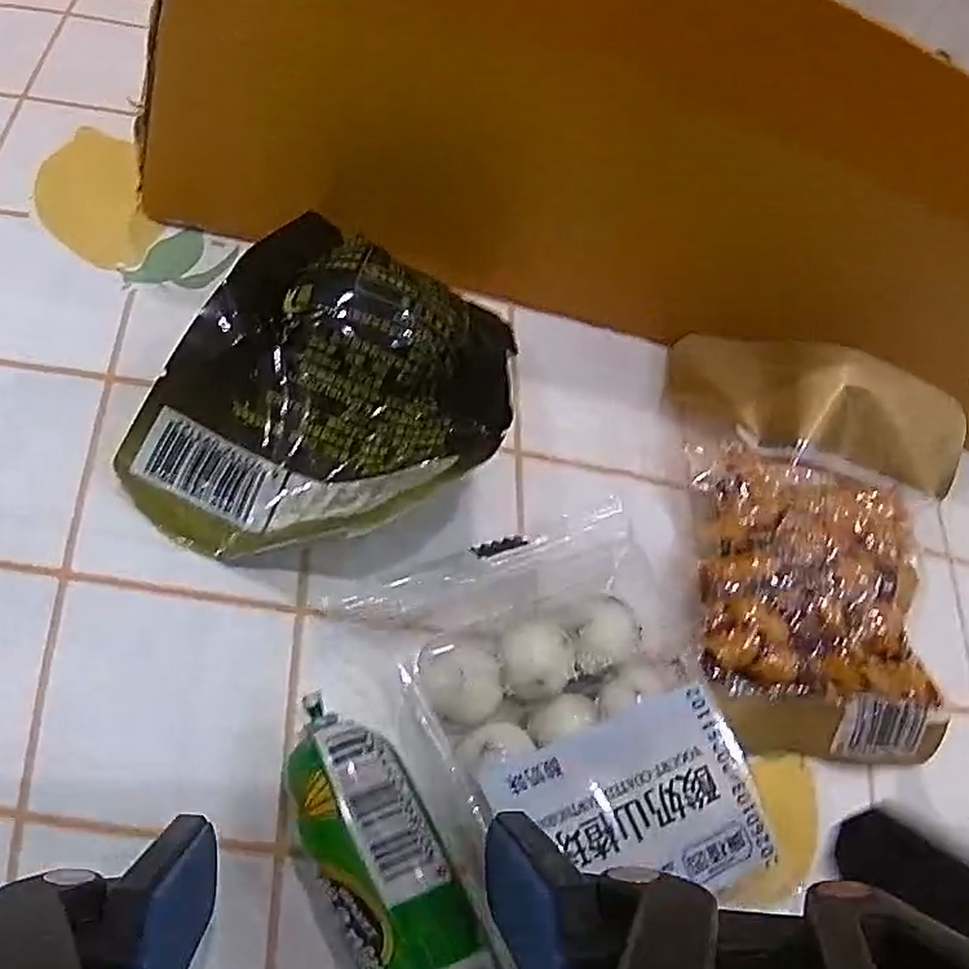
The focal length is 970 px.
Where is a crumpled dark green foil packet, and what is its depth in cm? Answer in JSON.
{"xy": [322, 392], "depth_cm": 18.6}
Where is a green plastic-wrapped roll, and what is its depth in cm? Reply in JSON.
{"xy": [412, 934], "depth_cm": 14.3}
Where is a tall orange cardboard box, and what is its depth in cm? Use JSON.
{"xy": [606, 133], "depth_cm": 18.7}
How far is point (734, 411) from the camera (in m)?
0.227
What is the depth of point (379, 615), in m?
0.193
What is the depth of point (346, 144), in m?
0.198
